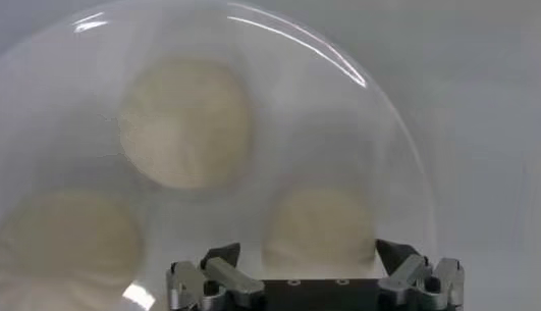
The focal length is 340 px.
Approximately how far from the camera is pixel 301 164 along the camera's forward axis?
0.235 metres

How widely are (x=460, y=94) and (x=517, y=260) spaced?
0.144m

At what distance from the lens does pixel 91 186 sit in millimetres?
220

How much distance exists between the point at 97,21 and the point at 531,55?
0.328 meters

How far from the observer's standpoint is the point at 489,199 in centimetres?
25.6

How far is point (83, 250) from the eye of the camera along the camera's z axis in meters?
0.217

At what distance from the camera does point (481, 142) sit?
258mm

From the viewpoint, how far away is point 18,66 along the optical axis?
0.676 ft

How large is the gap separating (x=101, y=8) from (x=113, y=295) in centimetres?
17.8

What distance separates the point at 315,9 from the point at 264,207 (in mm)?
149

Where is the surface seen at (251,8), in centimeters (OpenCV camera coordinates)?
(-1.2, -9.5, 22.4)

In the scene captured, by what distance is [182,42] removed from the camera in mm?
224

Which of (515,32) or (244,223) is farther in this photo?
(515,32)

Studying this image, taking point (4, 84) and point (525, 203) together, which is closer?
point (4, 84)

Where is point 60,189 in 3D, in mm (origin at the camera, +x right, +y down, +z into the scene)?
(-130, 21, 217)

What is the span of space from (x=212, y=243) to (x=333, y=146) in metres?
0.107

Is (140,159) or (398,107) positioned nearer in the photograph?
(140,159)

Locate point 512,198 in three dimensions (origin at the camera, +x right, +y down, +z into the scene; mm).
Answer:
(199, 35, 258)

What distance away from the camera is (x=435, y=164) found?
0.828 feet

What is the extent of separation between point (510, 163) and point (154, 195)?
0.276m

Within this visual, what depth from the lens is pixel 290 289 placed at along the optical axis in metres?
0.154
